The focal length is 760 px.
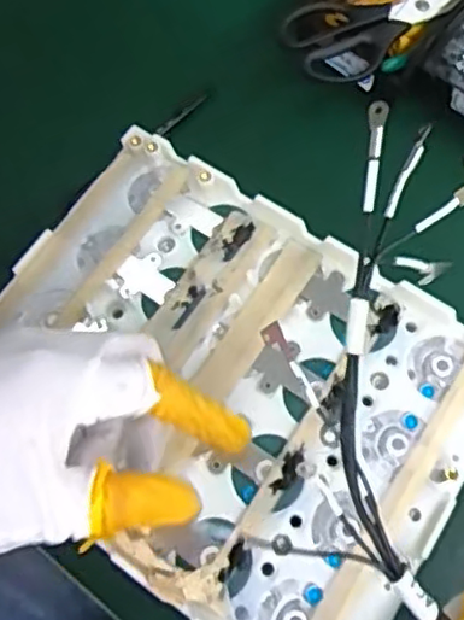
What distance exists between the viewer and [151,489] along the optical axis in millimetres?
290

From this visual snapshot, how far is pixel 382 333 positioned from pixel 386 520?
0.272 feet

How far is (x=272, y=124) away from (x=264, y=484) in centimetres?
33.9

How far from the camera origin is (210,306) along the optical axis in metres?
0.38

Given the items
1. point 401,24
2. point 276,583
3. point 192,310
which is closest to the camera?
point 276,583

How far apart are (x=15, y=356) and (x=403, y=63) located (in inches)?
14.72

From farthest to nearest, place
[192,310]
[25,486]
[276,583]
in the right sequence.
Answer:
[192,310] > [276,583] > [25,486]

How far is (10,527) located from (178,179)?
19.3cm

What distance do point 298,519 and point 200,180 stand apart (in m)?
0.17

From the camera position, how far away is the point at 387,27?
21.38 inches

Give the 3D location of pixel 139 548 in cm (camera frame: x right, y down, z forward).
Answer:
(-3.9, 9.8, 34.3)

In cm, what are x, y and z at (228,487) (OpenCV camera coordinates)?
(-0.1, 7.7, 35.5)

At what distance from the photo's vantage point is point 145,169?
40.8cm

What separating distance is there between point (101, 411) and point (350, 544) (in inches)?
5.08

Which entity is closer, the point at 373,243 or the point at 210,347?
the point at 373,243

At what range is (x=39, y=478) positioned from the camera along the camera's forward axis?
0.28 metres

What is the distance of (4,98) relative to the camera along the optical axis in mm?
636

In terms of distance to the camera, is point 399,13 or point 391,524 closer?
point 391,524

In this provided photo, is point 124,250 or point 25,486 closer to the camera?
point 25,486

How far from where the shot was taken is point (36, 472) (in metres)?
0.28

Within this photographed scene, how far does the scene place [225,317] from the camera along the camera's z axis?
0.38m

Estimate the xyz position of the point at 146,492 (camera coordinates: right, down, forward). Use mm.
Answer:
(-31, 64, 290)

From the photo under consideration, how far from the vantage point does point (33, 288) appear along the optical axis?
390 mm
